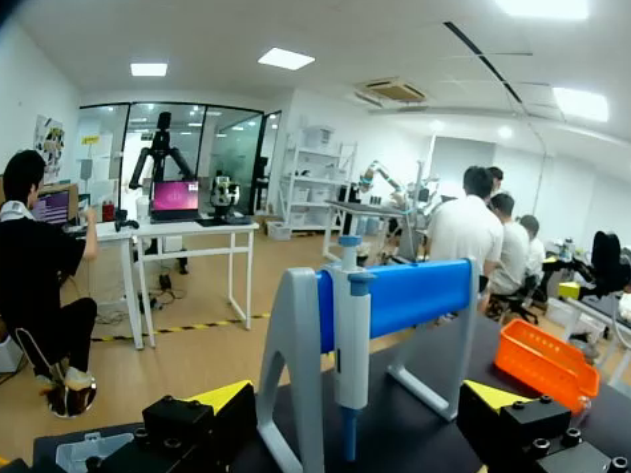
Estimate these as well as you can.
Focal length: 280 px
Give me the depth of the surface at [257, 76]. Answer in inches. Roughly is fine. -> 157 in.
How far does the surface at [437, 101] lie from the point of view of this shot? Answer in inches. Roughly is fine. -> It's about 148 in away.
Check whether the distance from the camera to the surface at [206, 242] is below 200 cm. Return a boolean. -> false
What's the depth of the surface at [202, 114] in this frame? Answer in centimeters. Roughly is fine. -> About 491 cm.
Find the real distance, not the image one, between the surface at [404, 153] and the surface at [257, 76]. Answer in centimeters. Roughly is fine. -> About 352 cm.
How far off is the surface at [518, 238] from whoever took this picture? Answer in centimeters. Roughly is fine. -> 196 cm from the camera.
